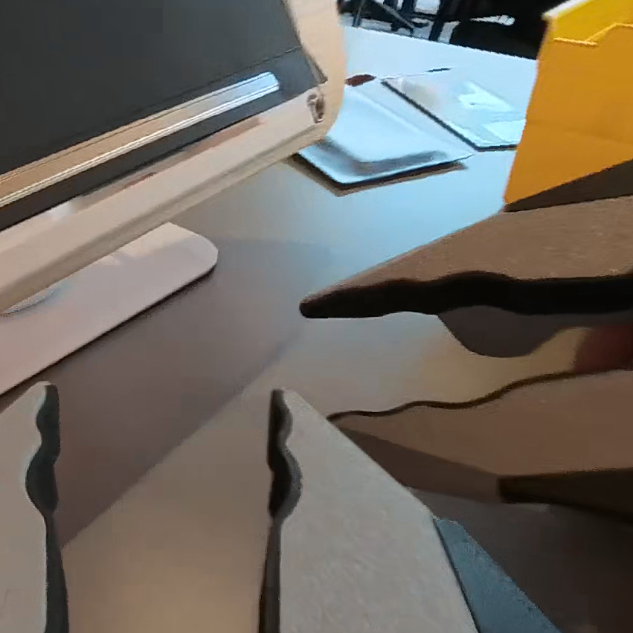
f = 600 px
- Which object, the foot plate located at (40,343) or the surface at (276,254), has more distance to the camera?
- The surface at (276,254)
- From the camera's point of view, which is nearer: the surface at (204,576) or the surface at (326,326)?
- The surface at (204,576)
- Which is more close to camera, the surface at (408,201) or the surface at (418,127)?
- The surface at (408,201)
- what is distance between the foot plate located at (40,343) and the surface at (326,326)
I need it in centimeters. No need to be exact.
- 14 cm
